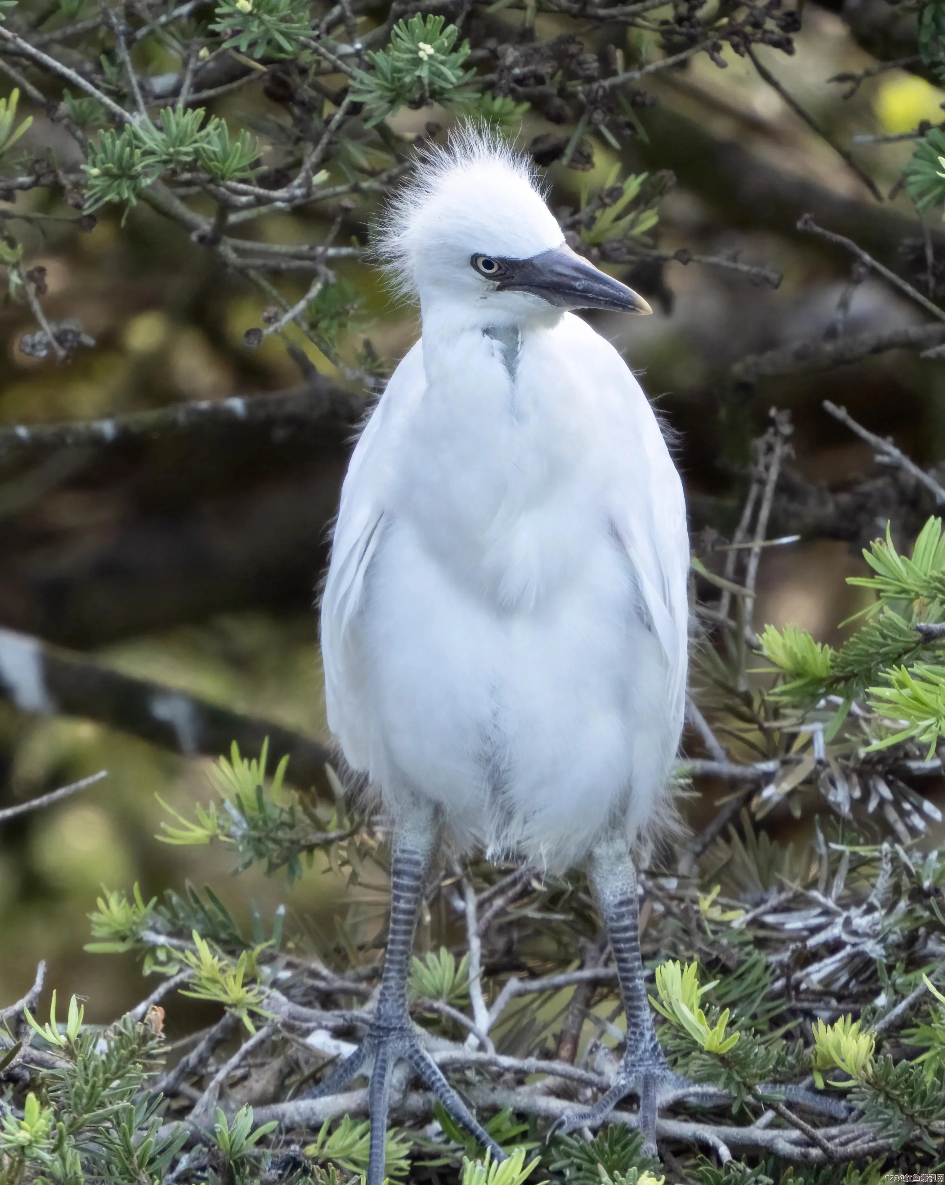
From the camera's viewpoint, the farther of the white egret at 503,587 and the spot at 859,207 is the spot at 859,207.
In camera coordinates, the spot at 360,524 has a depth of 62.8 cm.
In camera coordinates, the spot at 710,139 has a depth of 82.6 cm.
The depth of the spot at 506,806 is 64.9 cm.
